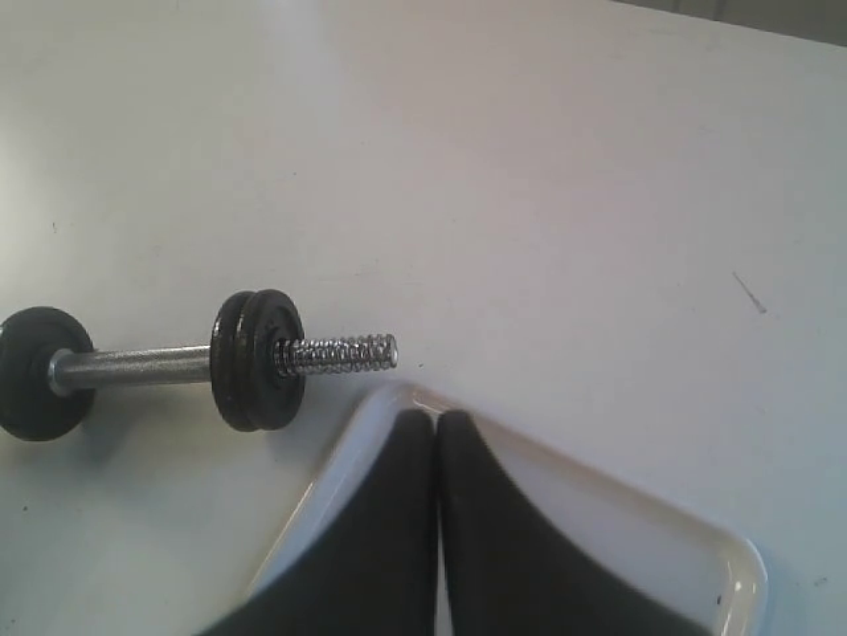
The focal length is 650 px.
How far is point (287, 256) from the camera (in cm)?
56.1
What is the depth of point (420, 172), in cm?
59.2
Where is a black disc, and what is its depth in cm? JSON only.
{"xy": [33, 414], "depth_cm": 45.4}
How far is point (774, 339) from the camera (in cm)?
46.3
